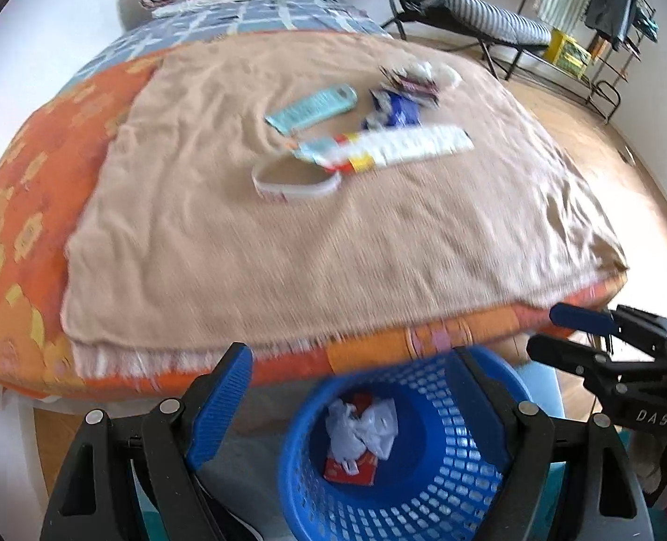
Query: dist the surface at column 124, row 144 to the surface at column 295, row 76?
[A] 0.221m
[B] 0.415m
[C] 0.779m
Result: [A]
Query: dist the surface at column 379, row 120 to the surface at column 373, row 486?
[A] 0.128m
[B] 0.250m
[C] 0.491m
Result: [C]
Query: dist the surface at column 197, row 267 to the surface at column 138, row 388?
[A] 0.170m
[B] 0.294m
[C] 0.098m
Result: [C]
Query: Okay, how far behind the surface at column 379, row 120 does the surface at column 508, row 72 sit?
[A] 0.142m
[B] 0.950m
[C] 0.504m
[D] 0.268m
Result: [B]
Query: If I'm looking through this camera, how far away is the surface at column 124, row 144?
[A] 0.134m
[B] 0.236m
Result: [B]
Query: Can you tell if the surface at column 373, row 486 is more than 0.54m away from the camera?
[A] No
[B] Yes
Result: [A]
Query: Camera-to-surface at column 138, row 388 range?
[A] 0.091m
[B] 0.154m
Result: [B]
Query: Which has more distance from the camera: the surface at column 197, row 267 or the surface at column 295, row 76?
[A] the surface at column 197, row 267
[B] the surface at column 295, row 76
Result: [B]
